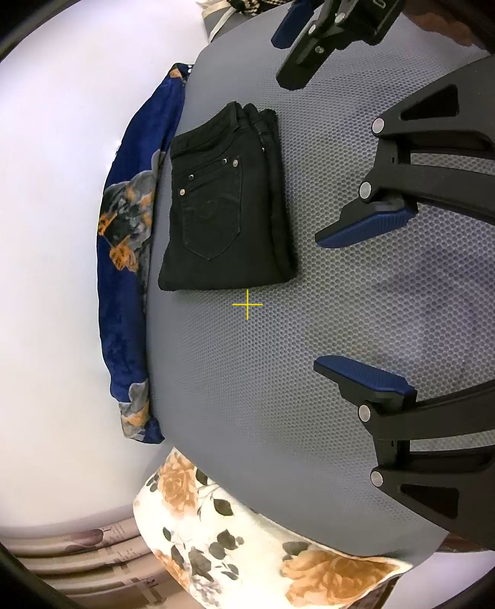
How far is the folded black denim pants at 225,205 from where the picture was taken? Around 28.7cm
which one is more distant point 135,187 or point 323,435 Point 135,187
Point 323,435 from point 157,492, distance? Around 52.7cm
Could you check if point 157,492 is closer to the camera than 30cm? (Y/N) N
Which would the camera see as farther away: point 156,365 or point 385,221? Point 156,365
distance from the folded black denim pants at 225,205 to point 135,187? Around 27.5cm
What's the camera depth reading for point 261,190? Around 24.2cm
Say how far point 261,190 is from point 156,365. Around 42.1cm
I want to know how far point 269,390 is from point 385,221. Around 25.5cm
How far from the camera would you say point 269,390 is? Around 28.4cm
